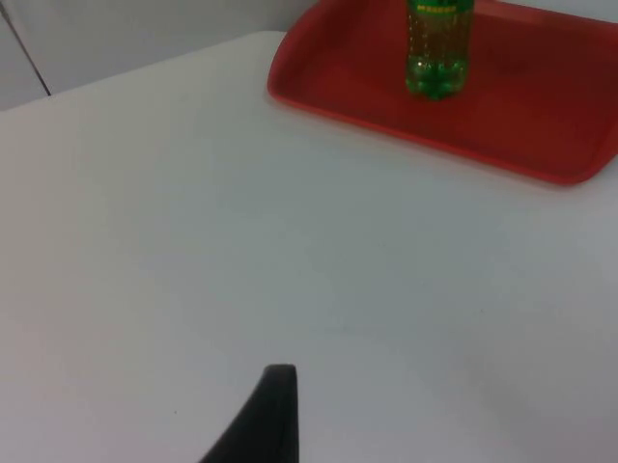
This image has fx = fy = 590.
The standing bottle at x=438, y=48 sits 577mm from the camera.
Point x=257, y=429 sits 89mm from the camera.
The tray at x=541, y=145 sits 558mm from the camera.
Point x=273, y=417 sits 92mm from the camera.
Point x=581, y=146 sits 552mm from the camera.
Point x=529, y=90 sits 611mm from the camera.
